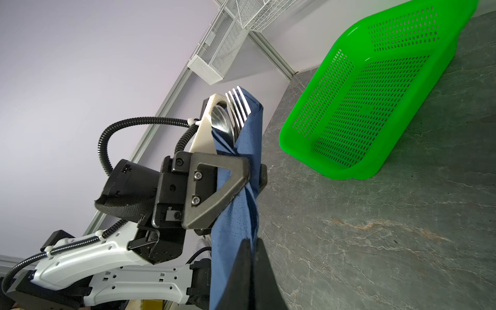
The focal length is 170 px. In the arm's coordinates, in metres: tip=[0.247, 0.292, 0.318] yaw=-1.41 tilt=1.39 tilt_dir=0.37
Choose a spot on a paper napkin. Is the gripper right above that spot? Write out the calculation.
Paper napkin: pixel (235, 219)
Where the gripper would land: (421, 305)
Offset right in the image ≈ -0.021 m
Offset up in the image ≈ 0.026 m
Image right, in the arm's axes = (cos(yaw), sin(yaw)) = (cos(-1.41), sin(-1.41)) = (0.160, -0.987)
Image up, in the arm's axes = (-sin(yaw), cos(yaw)) = (0.987, 0.160)
Move = offset right × image right + offset up × image up = -0.021 × (0.160, -0.987) + 0.026 × (0.987, 0.160) = (0.022, 0.025) m
Target = tip + move = (0.247, 0.292) + (0.022, 0.025) = (0.269, 0.317) m
Length of the move = √(0.022² + 0.025²) = 0.033 m
Lined up (within 0.02 m)? 0.033 ≥ 0.02, so no
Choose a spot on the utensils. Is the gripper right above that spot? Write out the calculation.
Utensils: pixel (233, 115)
Where the gripper would land: (421, 305)
Offset right in the image ≈ -0.002 m
Offset up in the image ≈ 0.108 m
Image right, in the arm's axes = (cos(yaw), sin(yaw)) = (cos(-1.41), sin(-1.41)) = (0.160, -0.987)
Image up, in the arm's axes = (-sin(yaw), cos(yaw)) = (0.987, 0.160)
Move = offset right × image right + offset up × image up = -0.002 × (0.160, -0.987) + 0.108 × (0.987, 0.160) = (0.106, 0.019) m
Target = tip + move = (0.247, 0.292) + (0.106, 0.019) = (0.353, 0.311) m
Length of the move = √(0.106² + 0.019²) = 0.108 m
Lined up (within 0.02 m)? 0.108 ≥ 0.02, so no
